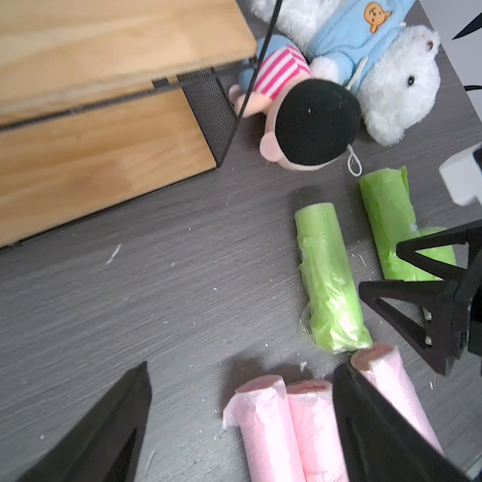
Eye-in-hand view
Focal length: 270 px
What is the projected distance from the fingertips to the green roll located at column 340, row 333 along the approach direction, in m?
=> 0.146 meters
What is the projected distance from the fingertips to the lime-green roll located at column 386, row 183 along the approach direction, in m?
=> 0.274 meters
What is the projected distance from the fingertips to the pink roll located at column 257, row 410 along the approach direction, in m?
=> 0.088 meters
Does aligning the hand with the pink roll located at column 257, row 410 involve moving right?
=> yes
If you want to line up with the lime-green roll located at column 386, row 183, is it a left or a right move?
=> right
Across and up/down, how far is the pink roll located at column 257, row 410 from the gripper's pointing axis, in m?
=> right by 0.019 meters, then down by 0.159 meters
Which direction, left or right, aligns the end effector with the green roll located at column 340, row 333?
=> right
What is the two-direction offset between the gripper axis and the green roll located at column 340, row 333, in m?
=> right by 0.109 meters, then down by 0.130 meters
